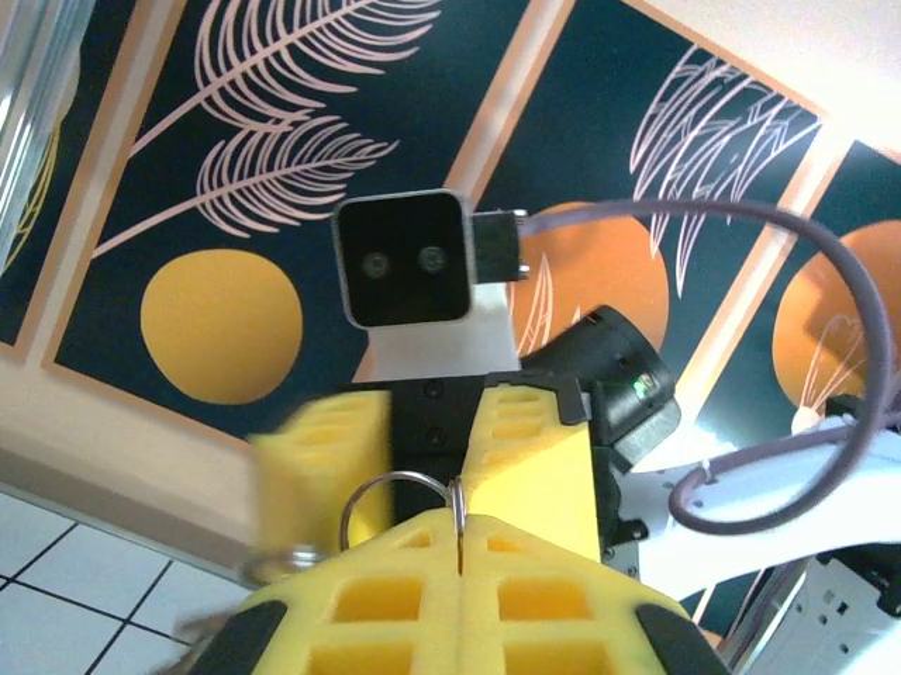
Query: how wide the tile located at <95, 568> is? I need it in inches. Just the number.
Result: 3.7
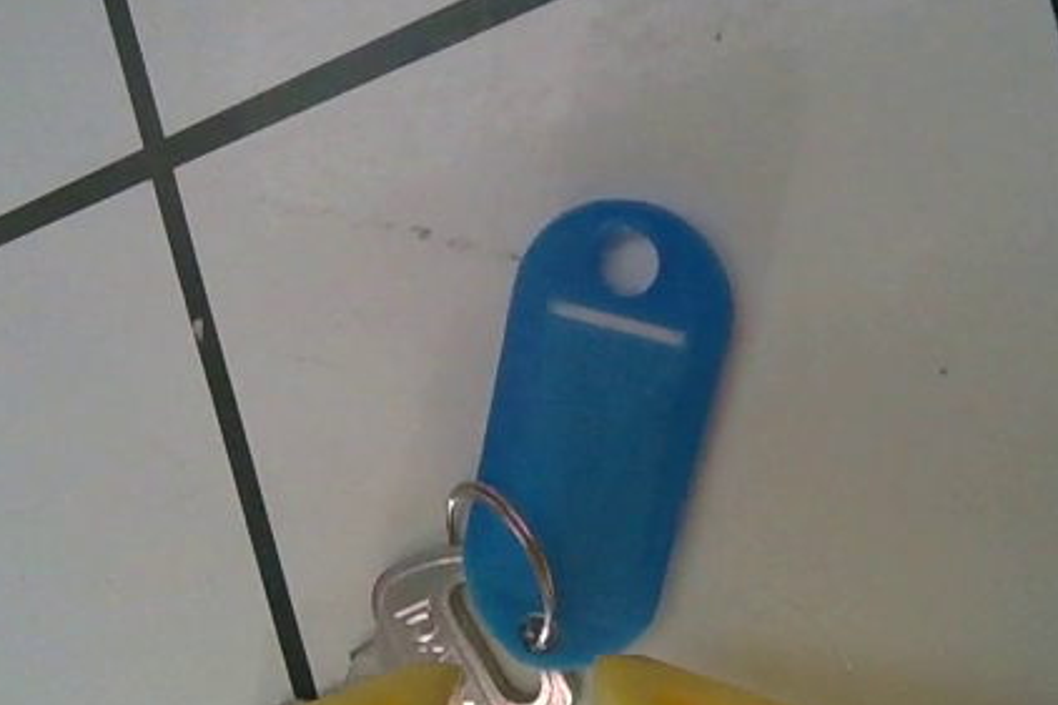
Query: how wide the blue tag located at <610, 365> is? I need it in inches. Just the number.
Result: 0.9
